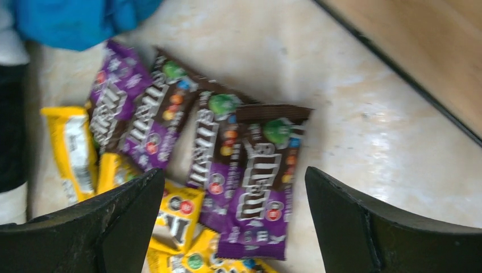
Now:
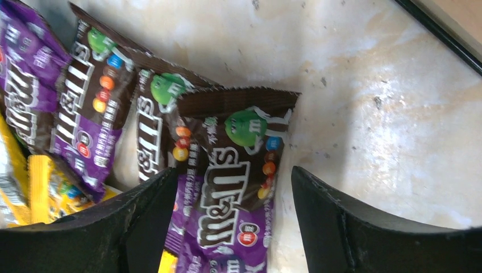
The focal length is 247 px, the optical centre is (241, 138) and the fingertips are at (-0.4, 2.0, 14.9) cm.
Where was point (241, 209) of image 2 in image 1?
[271, 189]
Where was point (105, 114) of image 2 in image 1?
[172, 121]
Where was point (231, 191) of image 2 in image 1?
[265, 175]
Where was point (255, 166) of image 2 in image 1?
[283, 158]
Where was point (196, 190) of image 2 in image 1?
[236, 178]
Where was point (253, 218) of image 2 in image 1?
[279, 197]
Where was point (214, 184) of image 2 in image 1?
[255, 168]
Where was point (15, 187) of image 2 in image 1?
[88, 177]
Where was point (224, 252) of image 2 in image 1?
[255, 225]
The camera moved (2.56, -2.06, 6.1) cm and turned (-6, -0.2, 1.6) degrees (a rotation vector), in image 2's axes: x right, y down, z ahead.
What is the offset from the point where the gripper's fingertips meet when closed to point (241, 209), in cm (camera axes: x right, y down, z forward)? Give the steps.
Match in image 1: (271, 189)
Lens distortion: small
With the camera's turn undone = (271, 189) rotated by (6, 0.2, -1.6) degrees = (272, 162)
Parallax in y = 162 - 209 = -47 px
Pixels from centre = 162 - 138 = 24 px
Depth = (focal length * move down - pixels from centre * move ahead) / parallax = (247 * (-2.06) - 24 * 6.1) / (-47) = (-508.82 - 146.4) / (-47) = -655.22 / (-47) = 13.9 cm
Right of the camera = (x - centre x) * depth / focal length = (241 - 241) * 13.9 / 247 = 0.0 cm
Down from the camera = (y - centre y) * depth / focal length = (209 - 138) * 13.9 / 247 = 4.0 cm
From the fingertips = (right, down, depth) - fingertips = (0.0, 4.0, 13.9) - (-0.4, 2.0, 14.9) = (0.4, 2.0, -1.0) cm
Would the fingertips close on that exact spot? yes
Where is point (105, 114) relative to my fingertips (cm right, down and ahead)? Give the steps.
Match in image 1: (172, 121)
Lens distortion: small
With the camera's turn undone = (172, 121) rotated by (6, 0.2, -1.6) degrees = (171, 97)
Parallax in x = 171 - 105 = 66 px
Pixels from centre = 171 - 241 = -70 px
Depth = (focal length * move right - pixels from centre * move ahead) / parallax = (247 * 2.56 - (-70) * 6.1) / 66 = (632.32 - (-427)) / 66 = 1059.32 / 66 = 16.1 cm
Right of the camera = (x - centre x) * depth / focal length = (105 - 241) * 16.1 / 247 = -8.9 cm
Down from the camera = (y - centre y) * depth / focal length = (114 - 138) * 16.1 / 247 = -1.6 cm
From the fingertips = (right, down, depth) - fingertips = (-8.9, -1.6, 16.1) - (-0.4, 2.0, 14.9) = (-8.5, -3.6, 1.2) cm
Would the fingertips close on that exact spot? no
